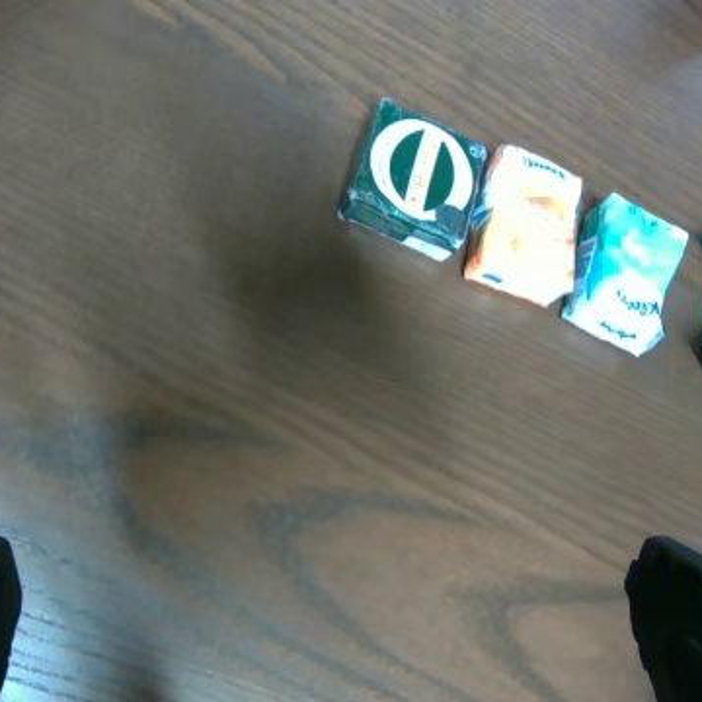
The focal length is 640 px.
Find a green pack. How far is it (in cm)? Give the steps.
Location: (420, 166)
Endpoints: (359, 157), (471, 204)
Size in the image = √((471 - 359)² + (204 - 157)²) = 121 px
Real size ≈ 6.1 cm
Distance = focal length × real size / size in the image = 640 × 6.1 / 121 = 32.3 cm
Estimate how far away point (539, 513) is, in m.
0.31
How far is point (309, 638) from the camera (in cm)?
26.8
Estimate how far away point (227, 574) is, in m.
0.27
